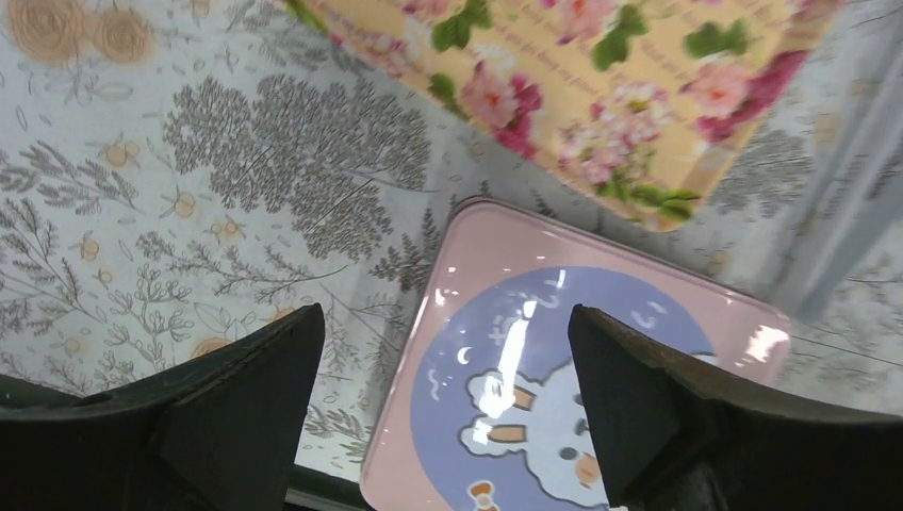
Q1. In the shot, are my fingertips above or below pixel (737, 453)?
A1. Above

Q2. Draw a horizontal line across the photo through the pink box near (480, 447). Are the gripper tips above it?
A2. Yes

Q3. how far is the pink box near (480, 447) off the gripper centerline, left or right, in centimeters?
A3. Right 1.6 cm

